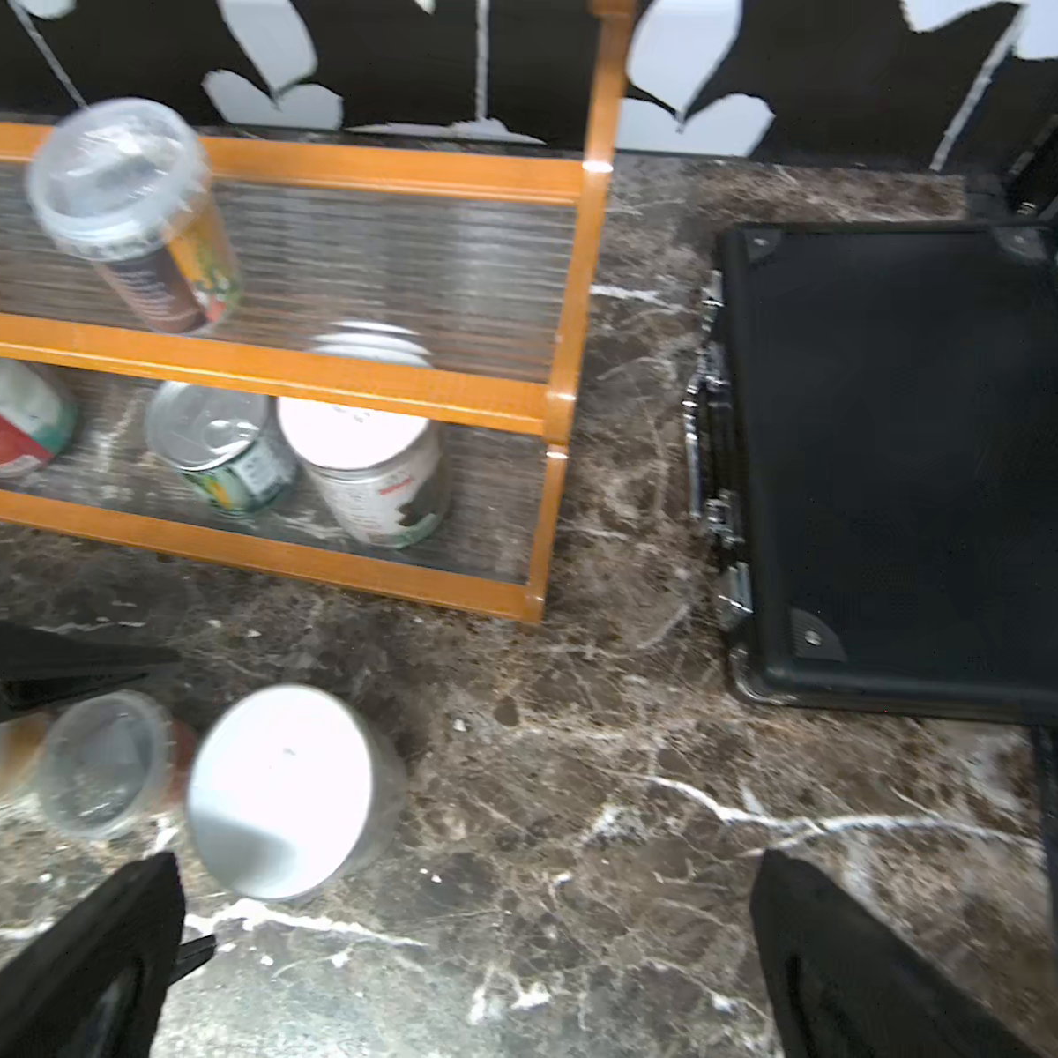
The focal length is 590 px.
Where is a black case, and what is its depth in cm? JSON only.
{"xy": [921, 501], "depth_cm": 32.3}
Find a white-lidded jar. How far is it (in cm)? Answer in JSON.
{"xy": [116, 174], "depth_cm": 24.3}
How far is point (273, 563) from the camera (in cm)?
38.5
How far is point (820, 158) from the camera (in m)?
0.501
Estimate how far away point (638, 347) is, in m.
0.448
